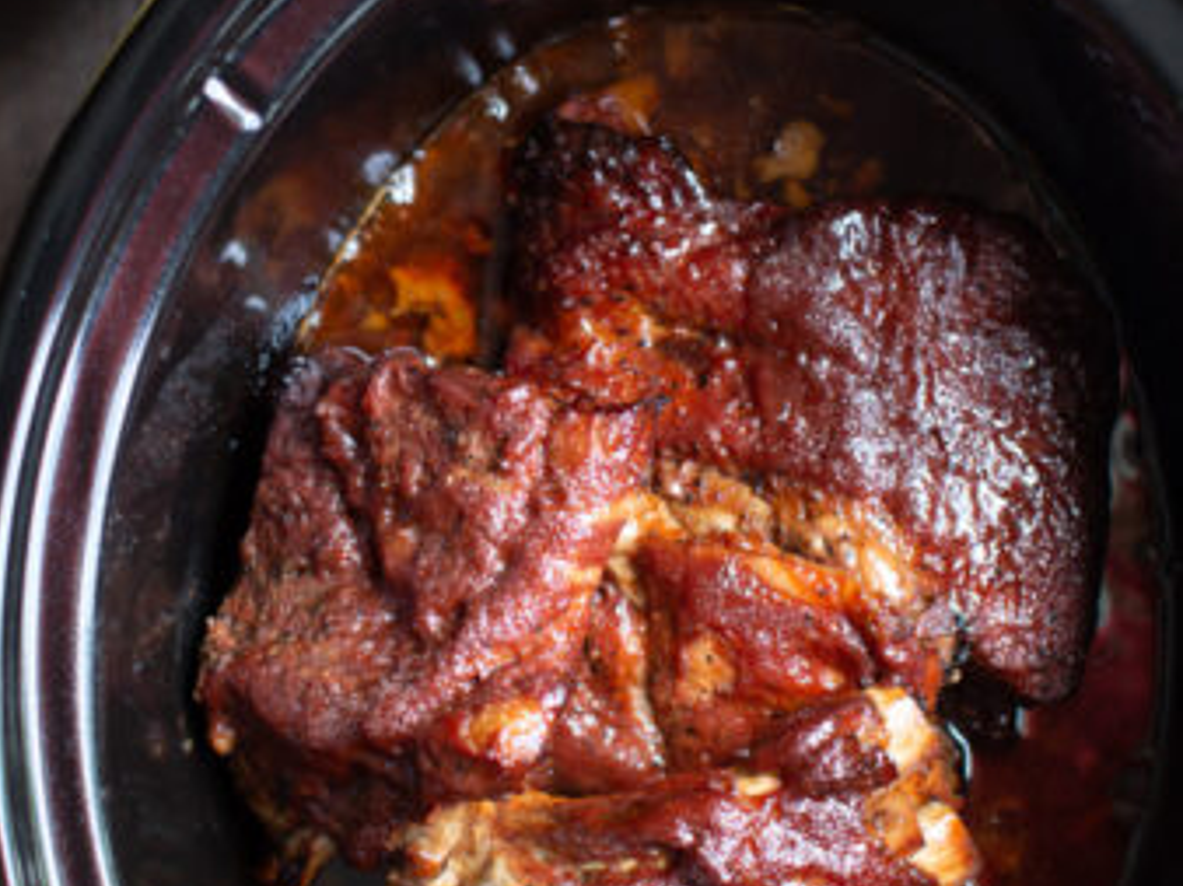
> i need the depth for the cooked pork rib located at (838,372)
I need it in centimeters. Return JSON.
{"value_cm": 58.8}
